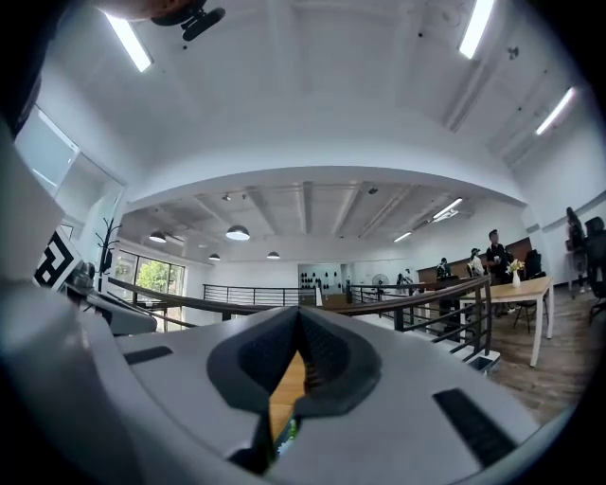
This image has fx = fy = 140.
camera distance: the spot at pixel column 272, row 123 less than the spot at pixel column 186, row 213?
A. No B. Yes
B
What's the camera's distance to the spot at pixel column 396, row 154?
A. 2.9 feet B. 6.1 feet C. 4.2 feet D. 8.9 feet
C
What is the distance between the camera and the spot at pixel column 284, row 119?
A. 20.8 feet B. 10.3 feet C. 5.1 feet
C
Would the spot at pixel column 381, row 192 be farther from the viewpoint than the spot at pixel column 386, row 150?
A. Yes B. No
A
